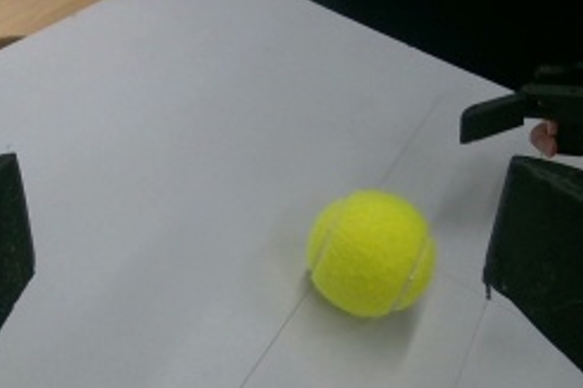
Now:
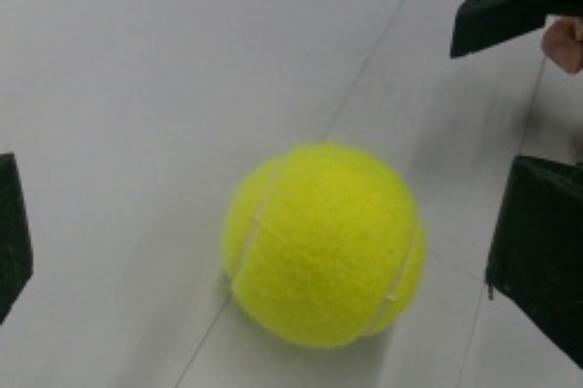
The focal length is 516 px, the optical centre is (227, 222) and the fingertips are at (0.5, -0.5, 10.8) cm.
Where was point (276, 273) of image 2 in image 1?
[341, 259]
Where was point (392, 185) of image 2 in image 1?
[413, 213]
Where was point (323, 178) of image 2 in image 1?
[370, 206]
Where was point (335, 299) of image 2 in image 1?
[377, 275]
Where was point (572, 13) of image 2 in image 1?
[542, 117]
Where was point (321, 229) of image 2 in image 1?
[368, 233]
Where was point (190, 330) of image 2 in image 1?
[283, 308]
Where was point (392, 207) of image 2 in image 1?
[411, 224]
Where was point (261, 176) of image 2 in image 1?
[333, 207]
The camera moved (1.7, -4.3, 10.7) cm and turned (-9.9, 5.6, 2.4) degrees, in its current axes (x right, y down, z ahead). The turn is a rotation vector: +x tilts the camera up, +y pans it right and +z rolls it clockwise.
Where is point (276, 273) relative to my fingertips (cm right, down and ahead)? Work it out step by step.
Match in image 1: (341, 259)
Lens distortion: small
With the camera's turn undone = (341, 259) rotated by (9.9, -5.6, -2.4) degrees = (289, 166)
Shift in y = 166 - 273 = -107 px
Pixels from centre = 166 - 222 = -56 px
Depth = (focal length * move down - pixels from centre * move ahead) / shift = (516 * (-4.3) - (-56) * 10.7) / (-107) = (-2218.8 - (-599.2)) / (-107) = -1619.6 / (-107) = 15.1 cm
Right of the camera = (x - centre x) * depth / focal length = (276 - 227) * 15.1 / 516 = 1.4 cm
Down from the camera = (y - centre y) * depth / focal length = (273 - 222) * 15.1 / 516 = 1.5 cm
Offset = (right, down, depth) - fingertips = (1.4, 1.5, 15.1) - (0.5, -0.5, 10.8) = (0.9, 2.0, 4.3) cm
Would the fingertips close on that exact spot? no
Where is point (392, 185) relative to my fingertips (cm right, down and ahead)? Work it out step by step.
Match in image 1: (413, 213)
Lens distortion: small
With the camera's turn undone = (413, 213) rotated by (9.9, -5.6, -2.4) degrees = (358, 117)
Shift in y = 117 - 185 = -68 px
Pixels from centre = 117 - 222 = -105 px
Depth = (focal length * move down - pixels from centre * move ahead) / shift = (516 * (-4.3) - (-105) * 10.7) / (-68) = (-2218.8 - (-1123.5)) / (-68) = -1095.3 / (-68) = 16.1 cm
Right of the camera = (x - centre x) * depth / focal length = (392 - 227) * 16.1 / 516 = 5.1 cm
Down from the camera = (y - centre y) * depth / focal length = (185 - 222) * 16.1 / 516 = -1.2 cm
Offset = (right, down, depth) - fingertips = (5.1, -1.2, 16.1) - (0.5, -0.5, 10.8) = (4.6, -0.7, 5.3) cm
Would the fingertips close on that exact spot? no
